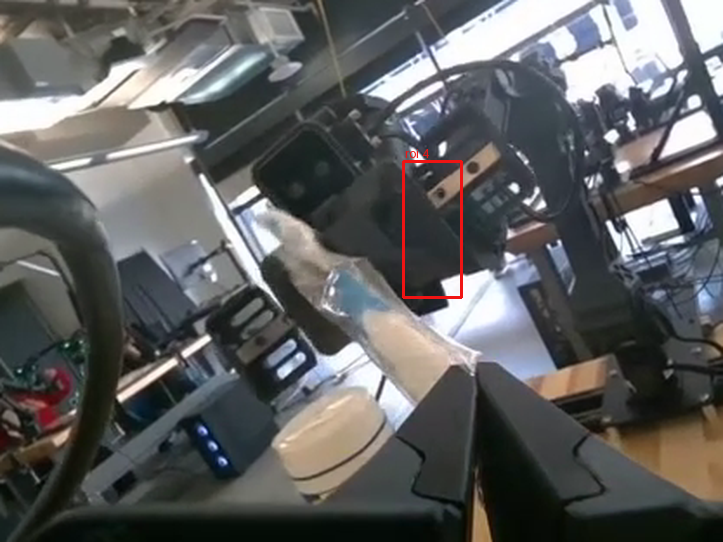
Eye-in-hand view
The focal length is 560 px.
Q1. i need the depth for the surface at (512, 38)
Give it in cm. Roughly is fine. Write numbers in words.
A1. Four hundred thirty-two centimetres

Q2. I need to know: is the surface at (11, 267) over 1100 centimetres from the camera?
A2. No

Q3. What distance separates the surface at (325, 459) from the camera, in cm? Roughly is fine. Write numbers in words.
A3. Fifty-one centimetres

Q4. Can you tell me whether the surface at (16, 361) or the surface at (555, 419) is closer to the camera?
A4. The surface at (555, 419)

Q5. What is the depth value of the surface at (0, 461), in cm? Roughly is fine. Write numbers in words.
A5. Three hundred fifty-four centimetres

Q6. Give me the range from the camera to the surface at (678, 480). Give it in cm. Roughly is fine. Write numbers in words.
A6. Fifty centimetres

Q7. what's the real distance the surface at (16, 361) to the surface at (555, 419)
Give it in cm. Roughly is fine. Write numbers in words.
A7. Four hundred ninety-seven centimetres

